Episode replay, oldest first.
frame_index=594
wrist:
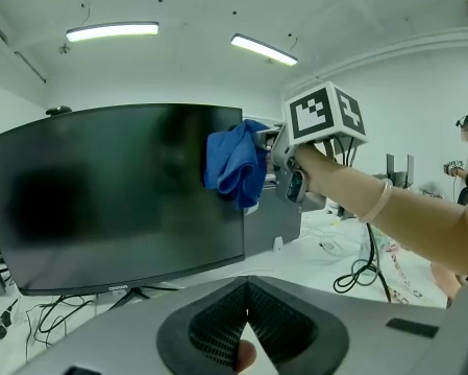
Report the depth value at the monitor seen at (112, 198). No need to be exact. Approximately 10 inches.
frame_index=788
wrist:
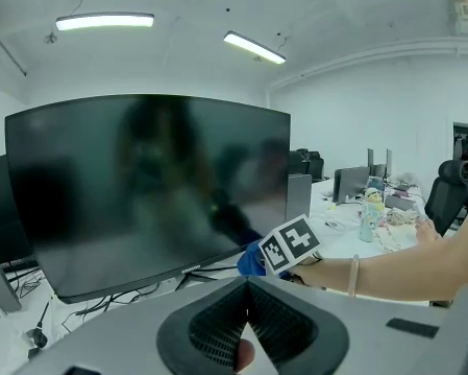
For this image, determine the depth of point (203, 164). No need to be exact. Roughly 12 inches from the viewpoint.
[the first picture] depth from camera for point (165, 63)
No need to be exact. 100 inches, roughly.
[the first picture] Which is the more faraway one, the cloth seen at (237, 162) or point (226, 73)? Looks like point (226, 73).
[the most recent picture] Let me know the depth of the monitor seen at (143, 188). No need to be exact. The depth is 10 inches.
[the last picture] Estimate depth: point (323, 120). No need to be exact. Estimated at 109 inches.
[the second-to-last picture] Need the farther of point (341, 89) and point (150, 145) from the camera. Point (150, 145) is further.
